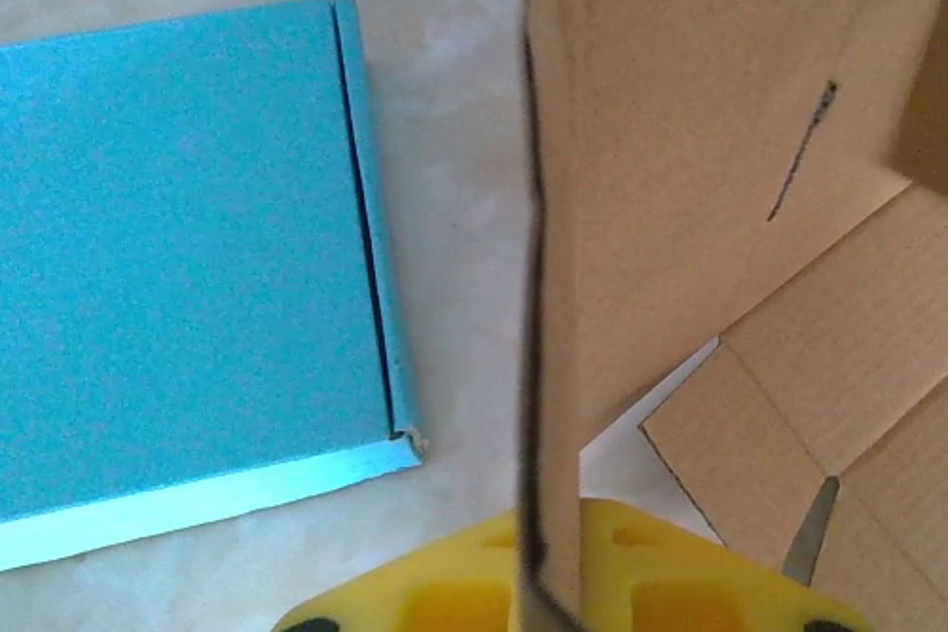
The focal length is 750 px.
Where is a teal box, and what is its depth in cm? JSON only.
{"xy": [190, 348], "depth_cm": 17.5}
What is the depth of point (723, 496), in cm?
19.1
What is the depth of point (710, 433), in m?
0.196
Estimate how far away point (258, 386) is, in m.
0.172
